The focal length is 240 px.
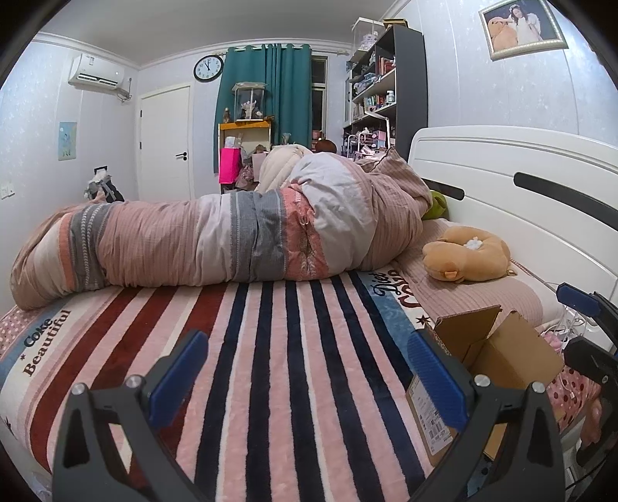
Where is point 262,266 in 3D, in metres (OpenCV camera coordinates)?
(-0.128, 0.014, 0.648)

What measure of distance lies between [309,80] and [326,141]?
104.0 centimetres

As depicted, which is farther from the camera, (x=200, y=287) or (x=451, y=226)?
(x=451, y=226)

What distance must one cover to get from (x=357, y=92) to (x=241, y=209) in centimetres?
228.0

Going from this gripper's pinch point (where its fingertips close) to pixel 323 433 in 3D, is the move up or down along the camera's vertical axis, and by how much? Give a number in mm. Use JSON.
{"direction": "down", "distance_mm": 224}

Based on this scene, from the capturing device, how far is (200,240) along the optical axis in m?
0.581

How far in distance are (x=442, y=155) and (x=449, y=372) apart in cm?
133.3

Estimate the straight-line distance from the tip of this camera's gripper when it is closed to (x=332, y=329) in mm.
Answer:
410

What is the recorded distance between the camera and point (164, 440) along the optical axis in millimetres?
229

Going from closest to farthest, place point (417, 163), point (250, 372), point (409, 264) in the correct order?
point (250, 372) < point (409, 264) < point (417, 163)

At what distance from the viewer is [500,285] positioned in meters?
0.467

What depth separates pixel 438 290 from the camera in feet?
1.841

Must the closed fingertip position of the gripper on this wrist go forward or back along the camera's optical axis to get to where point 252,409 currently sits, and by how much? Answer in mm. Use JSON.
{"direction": "forward", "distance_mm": 188}

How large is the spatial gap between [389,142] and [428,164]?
583 millimetres

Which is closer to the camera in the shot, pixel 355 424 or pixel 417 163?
pixel 355 424

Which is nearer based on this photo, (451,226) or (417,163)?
(451,226)

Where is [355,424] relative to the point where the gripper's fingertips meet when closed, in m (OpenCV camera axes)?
(0.074, 0.218, 0.167)

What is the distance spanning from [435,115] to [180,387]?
180.4 cm

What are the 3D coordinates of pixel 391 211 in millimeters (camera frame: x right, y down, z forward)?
(241, -144, 650)

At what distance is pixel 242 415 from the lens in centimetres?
30.6

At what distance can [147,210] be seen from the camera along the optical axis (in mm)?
580

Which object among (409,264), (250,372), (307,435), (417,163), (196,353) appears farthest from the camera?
(417,163)

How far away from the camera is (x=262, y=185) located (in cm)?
197.9

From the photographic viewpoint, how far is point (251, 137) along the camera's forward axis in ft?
8.432

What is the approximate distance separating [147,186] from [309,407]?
360.4cm

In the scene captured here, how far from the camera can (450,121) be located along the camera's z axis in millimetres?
1082

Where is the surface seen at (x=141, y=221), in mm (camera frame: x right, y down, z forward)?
(-473, -115, 546)
